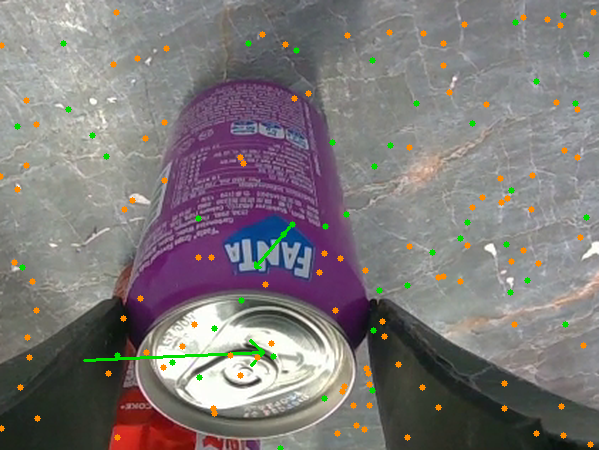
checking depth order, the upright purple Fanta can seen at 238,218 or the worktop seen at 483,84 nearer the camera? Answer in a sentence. That's the upright purple Fanta can.
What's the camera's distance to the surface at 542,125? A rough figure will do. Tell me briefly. Looks like 9 in.
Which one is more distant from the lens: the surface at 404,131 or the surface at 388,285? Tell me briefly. Looks like the surface at 388,285.
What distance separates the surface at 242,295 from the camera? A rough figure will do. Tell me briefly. 5 in or so.
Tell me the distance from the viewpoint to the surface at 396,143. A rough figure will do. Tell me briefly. Roughly 9 in from the viewpoint.
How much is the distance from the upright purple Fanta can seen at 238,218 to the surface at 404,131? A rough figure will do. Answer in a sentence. They're about 4 in apart.
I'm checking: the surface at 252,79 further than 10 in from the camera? No.
